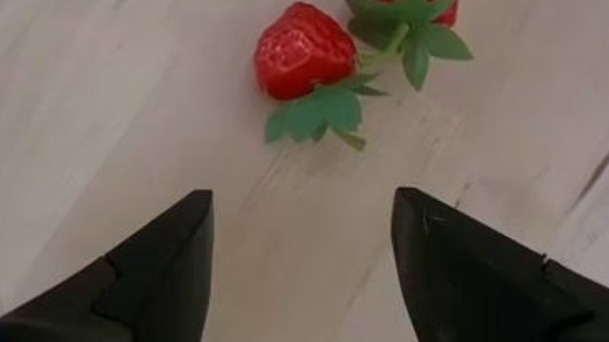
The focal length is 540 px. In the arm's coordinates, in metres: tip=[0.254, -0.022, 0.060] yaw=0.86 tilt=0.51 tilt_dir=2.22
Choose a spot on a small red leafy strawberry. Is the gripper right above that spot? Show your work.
Small red leafy strawberry: at (404, 5)
Going straight down, the gripper lands at: (248, 212)
Error right in the image ~ 0.042 m
Error up in the image ~ 0.059 m
Image right, in the arm's axes = (cos(yaw), sin(yaw)) = (cos(0.86), sin(0.86)) = (0.652, 0.758)
Image up, in the arm's axes = (-sin(yaw), cos(yaw)) = (-0.758, 0.652)
Move = error right * image right + error up * image up = 0.042 * (0.652, 0.758) + 0.059 * (-0.758, 0.652) = (-0.017, 0.070) m
Goal = tip + move = (0.254, -0.022) + (-0.017, 0.070) = (0.237, 0.048) m
Distance to move = sqrt((-0.017)**2 + 0.070**2) = 0.072 m
Lined up (within 0.02 m)? 0.072 >= 0.02, so no
